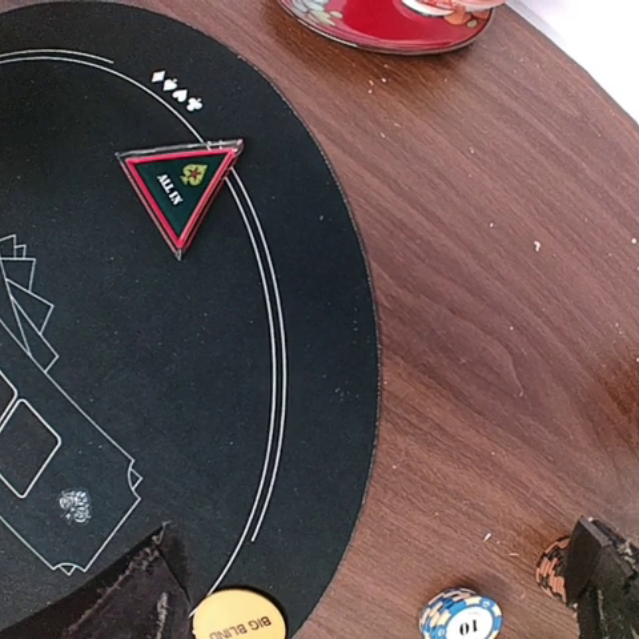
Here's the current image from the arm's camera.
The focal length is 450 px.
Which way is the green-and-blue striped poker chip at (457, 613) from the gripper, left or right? right
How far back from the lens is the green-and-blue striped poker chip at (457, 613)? 0.203 m
